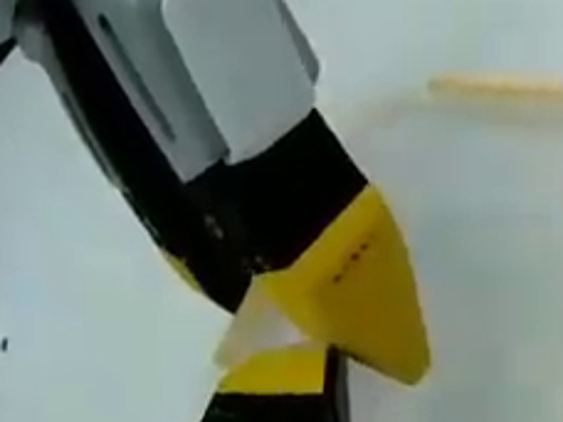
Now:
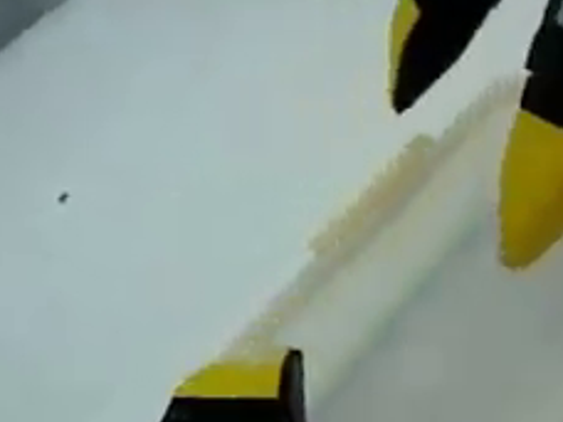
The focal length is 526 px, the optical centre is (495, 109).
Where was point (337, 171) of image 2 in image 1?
hidden
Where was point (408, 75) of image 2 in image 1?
moved
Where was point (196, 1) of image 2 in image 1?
hidden
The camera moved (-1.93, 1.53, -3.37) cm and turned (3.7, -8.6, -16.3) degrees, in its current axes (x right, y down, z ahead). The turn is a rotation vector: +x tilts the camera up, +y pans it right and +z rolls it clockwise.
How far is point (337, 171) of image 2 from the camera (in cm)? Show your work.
In image 1: hidden, so can't triangulate
Estimated depth ≈ 29.0 cm
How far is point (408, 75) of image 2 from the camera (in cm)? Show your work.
In image 1: it moved, so can't triangulate
Estimated depth ≈ 19.2 cm
